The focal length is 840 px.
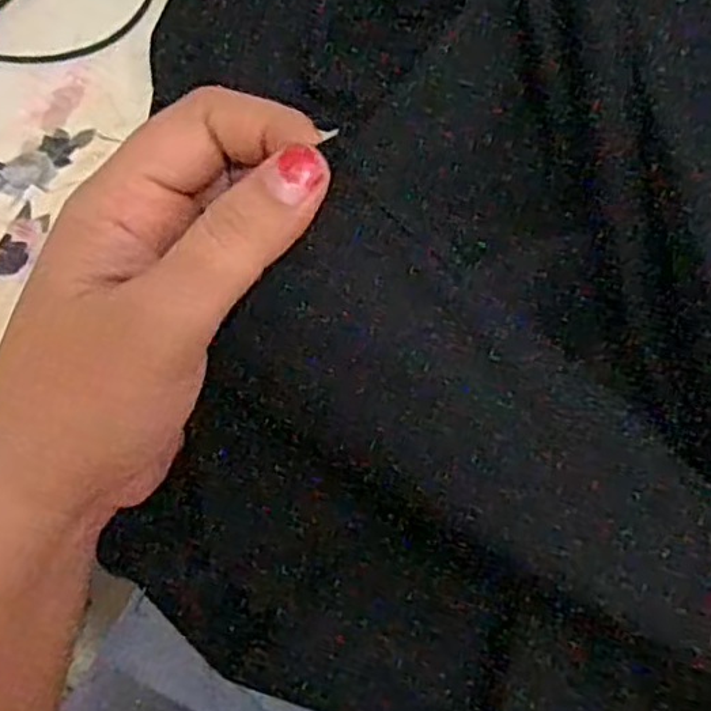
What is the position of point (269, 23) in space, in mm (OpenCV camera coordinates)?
(-41, -157, 385)

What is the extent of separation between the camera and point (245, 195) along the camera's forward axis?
0.640ft

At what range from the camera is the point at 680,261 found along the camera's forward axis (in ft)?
1.206

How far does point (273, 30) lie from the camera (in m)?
0.384

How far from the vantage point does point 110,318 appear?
18.8 cm

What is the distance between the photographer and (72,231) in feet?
0.656

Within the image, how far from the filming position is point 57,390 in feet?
0.628

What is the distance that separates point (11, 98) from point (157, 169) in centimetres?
26.4

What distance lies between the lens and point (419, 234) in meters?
0.374

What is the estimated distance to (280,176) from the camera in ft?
0.644

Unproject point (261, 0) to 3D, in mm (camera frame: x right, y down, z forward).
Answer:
(-45, -170, 390)

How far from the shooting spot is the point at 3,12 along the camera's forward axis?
0.442 meters

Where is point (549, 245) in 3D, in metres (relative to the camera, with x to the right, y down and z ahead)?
(0.085, -0.050, 0.378)
